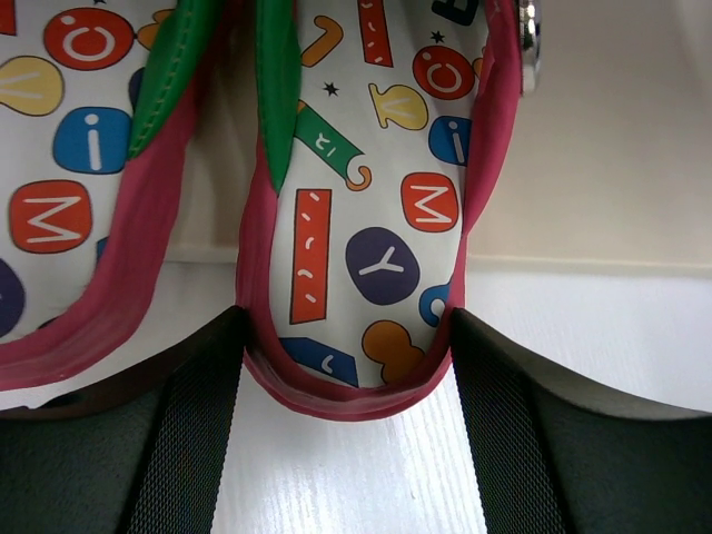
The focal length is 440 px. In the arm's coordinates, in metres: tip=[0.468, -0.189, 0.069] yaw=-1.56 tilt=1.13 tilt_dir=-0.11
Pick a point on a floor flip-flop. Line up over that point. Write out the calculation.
Floor flip-flop: at (389, 99)
Spot straight below the gripper: (347, 322)
Error right in the image ~ 0.011 m
Error up in the image ~ 0.078 m
Image right, in the arm's axes = (cos(yaw), sin(yaw)) = (cos(-1.56), sin(-1.56)) = (0.011, -1.000)
Image up, in the arm's axes = (-sin(yaw), cos(yaw)) = (1.000, 0.011)
Move = error right * image right + error up * image up = 0.011 * (0.011, -1.000) + 0.078 * (1.000, 0.011) = (0.078, -0.010) m
Target = tip + move = (0.468, -0.189) + (0.078, -0.010) = (0.546, -0.199) m
Distance to move = sqrt(0.078**2 + (-0.010)**2) = 0.079 m
Lined up before the move (within 0.02 m)? 0.079 >= 0.02, so no
